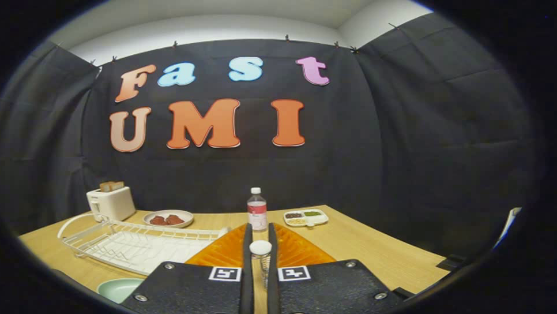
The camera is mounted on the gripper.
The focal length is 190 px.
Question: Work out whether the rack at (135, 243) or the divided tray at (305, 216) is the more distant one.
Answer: The divided tray

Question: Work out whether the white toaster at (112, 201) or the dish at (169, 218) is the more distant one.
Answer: The dish

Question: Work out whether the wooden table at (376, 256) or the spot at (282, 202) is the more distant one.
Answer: The spot at (282, 202)

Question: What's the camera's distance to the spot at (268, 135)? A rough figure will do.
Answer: 88 cm

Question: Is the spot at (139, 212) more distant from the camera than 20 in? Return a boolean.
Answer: True

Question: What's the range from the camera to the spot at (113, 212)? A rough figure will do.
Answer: 48 cm

